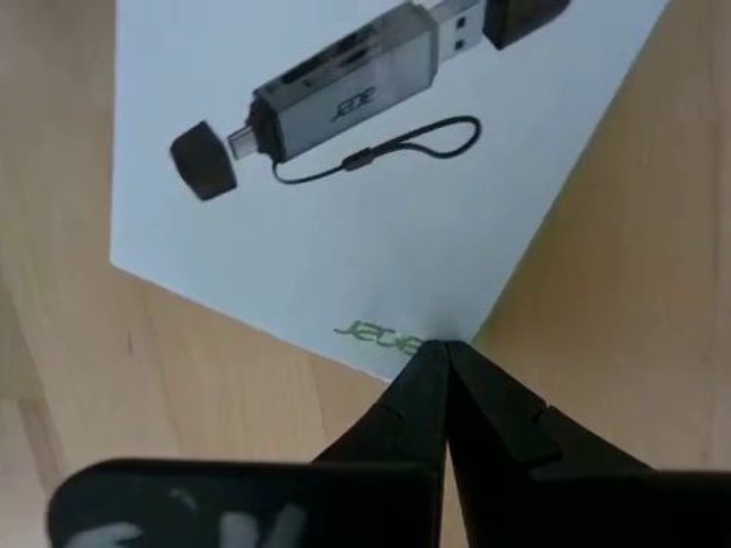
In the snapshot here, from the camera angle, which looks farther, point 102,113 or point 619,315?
point 102,113

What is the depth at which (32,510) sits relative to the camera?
16.6 centimetres

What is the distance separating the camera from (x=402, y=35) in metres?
0.085

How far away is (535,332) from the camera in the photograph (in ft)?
0.356

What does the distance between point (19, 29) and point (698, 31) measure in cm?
15.2

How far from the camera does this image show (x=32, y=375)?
151 mm

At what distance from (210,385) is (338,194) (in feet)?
0.229

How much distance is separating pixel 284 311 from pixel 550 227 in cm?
6.1

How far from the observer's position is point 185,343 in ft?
0.440

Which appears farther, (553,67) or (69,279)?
(69,279)

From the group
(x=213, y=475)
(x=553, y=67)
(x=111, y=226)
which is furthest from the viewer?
(x=111, y=226)

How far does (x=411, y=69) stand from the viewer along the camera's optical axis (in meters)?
0.087

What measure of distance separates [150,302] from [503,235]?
9.3 cm

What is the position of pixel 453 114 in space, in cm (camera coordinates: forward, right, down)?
(9.0, 1.6, -2.9)

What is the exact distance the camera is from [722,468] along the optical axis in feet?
0.351

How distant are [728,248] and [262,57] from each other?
0.321 feet

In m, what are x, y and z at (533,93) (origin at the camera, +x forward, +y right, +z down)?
(0.090, 0.031, -0.033)

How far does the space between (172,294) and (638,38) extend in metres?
0.120

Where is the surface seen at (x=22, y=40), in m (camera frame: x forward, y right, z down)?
(0.125, -0.085, -0.058)

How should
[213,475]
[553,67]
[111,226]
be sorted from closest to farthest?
[213,475], [553,67], [111,226]

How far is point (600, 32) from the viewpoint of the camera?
0.291 feet

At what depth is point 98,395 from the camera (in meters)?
0.146
